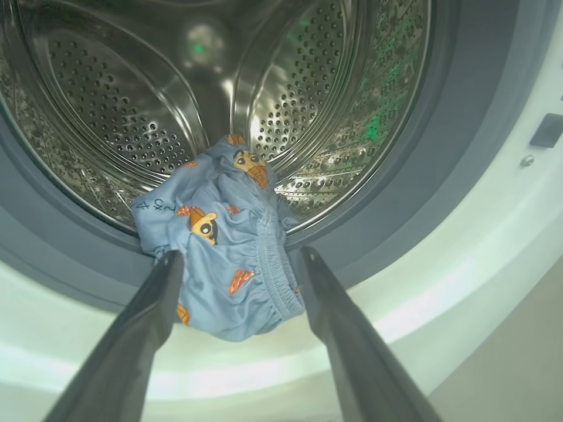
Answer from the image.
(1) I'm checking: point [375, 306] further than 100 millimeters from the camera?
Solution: yep
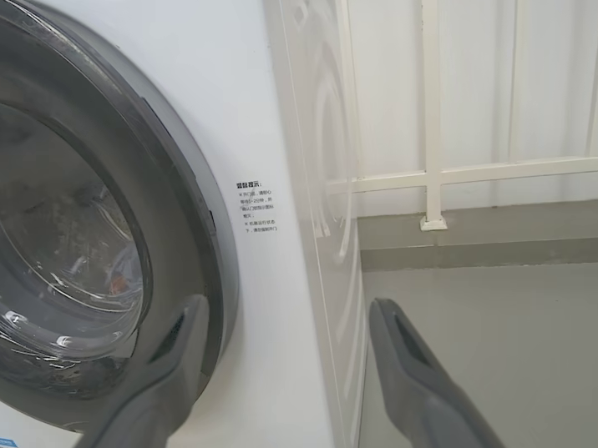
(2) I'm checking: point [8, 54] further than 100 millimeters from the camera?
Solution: yep
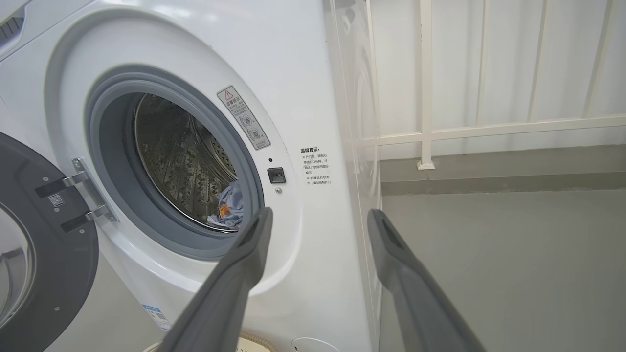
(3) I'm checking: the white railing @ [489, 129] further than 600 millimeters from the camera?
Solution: yep
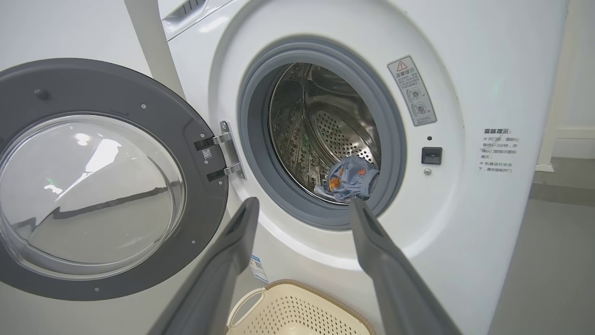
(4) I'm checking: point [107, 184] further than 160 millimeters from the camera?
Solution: yep
